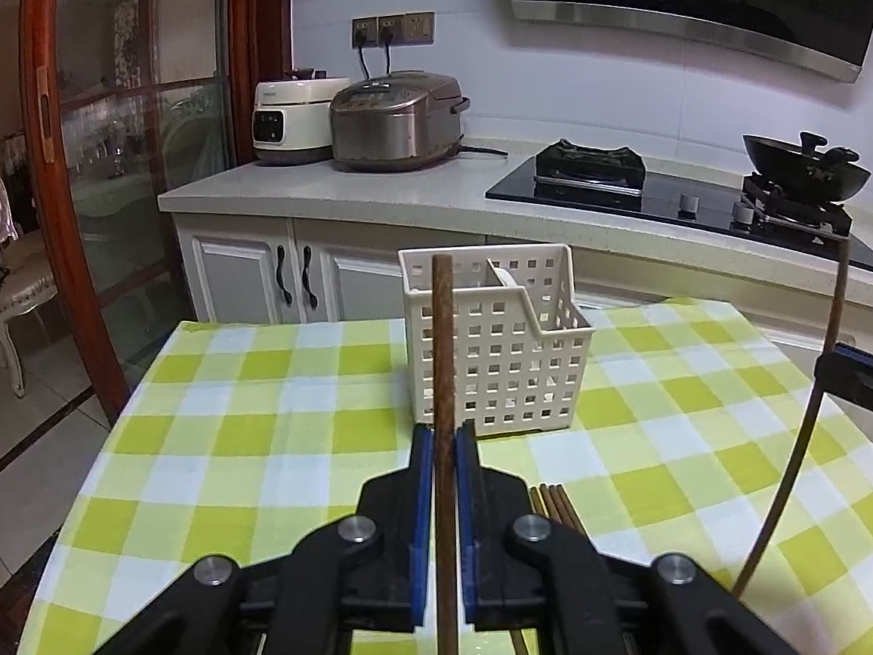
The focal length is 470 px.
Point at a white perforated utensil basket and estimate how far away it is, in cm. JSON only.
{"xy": [523, 333], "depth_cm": 34.3}
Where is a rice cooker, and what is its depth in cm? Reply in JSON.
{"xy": [288, 108], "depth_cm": 100.1}
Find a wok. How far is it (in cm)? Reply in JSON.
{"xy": [813, 176], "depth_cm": 61.8}
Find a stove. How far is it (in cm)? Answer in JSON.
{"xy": [574, 176], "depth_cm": 83.4}
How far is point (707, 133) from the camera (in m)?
0.98
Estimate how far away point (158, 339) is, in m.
1.19
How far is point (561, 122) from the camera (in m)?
1.12
